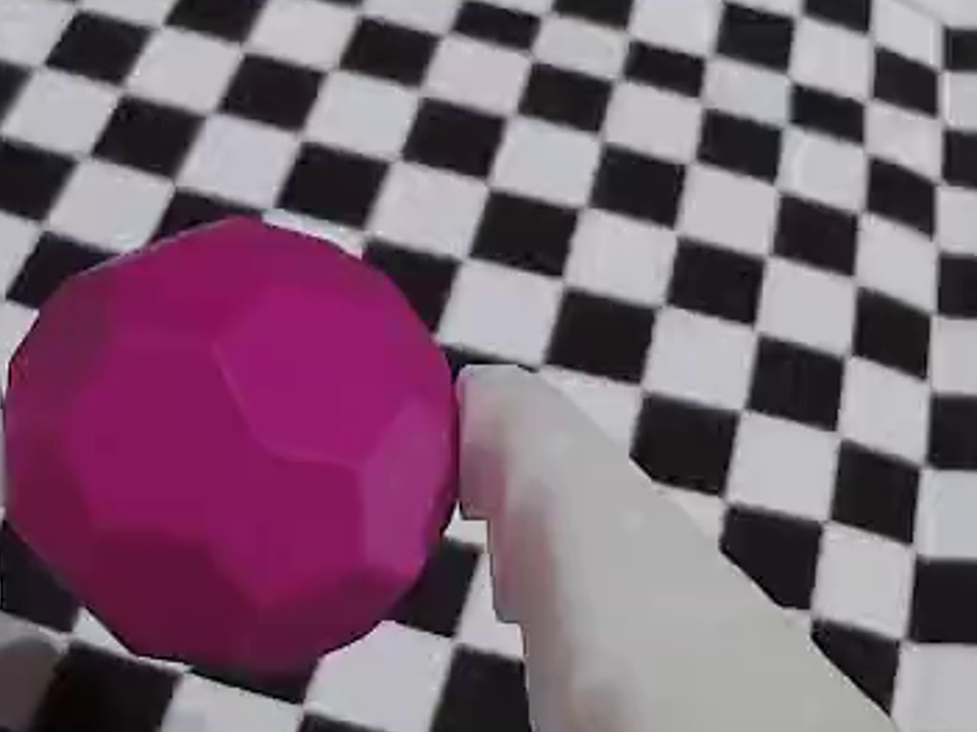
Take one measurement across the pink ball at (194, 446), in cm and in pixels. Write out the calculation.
Actual size ≈ 3.6 cm
Endpoints: (6, 446), (455, 446)
Size in pixels = 455 − 6 = 449 px
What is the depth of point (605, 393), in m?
0.278
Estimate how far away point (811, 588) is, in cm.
24.9
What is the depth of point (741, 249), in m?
0.302
